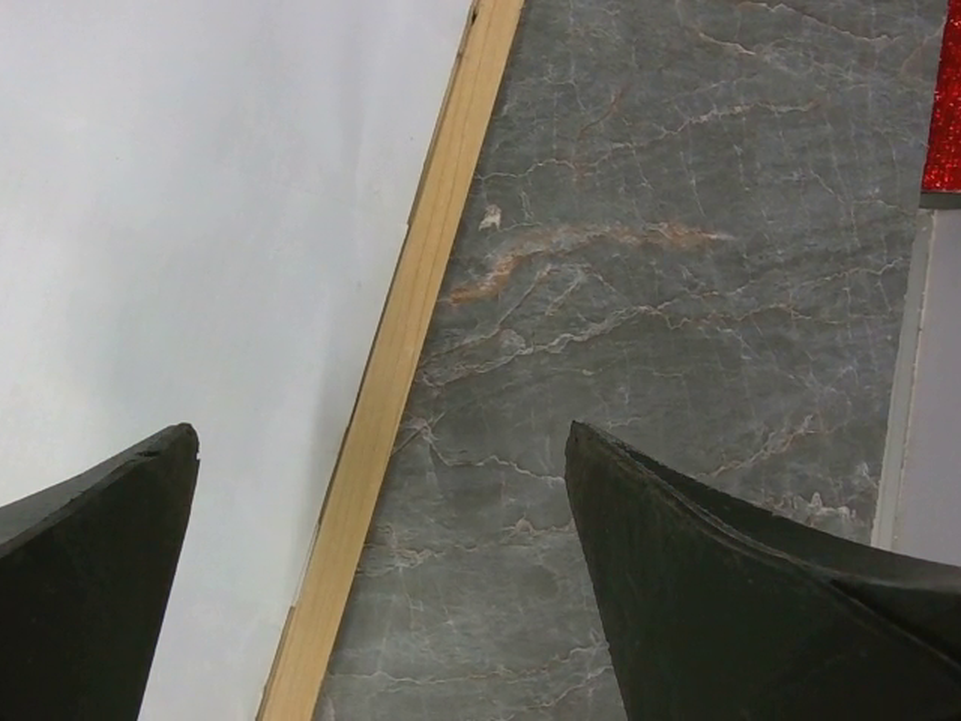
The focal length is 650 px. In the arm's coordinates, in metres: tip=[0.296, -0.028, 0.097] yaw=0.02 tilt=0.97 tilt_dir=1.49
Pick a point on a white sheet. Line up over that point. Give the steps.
White sheet: at (84, 187)
Going straight down, the gripper lands at: (348, 428)
Error right in the image: about -0.092 m
Error up in the image: about 0.085 m
Image right, in the arm's axes = (cos(yaw), sin(yaw)) = (cos(0.02), sin(0.02)) = (1.000, 0.020)
Image up, in the arm's axes = (-sin(yaw), cos(yaw)) = (-0.020, 1.000)
Move = error right * image right + error up * image up = -0.092 * (1.000, 0.020) + 0.085 * (-0.020, 1.000) = (-0.094, 0.083) m
Goal = tip + move = (0.296, -0.028) + (-0.094, 0.083) = (0.202, 0.055) m
Length of the move = sqrt((-0.094)^2 + 0.083^2) = 0.125 m
Lined up to begin with (within 0.02 m)? 0.125 >= 0.02, so no
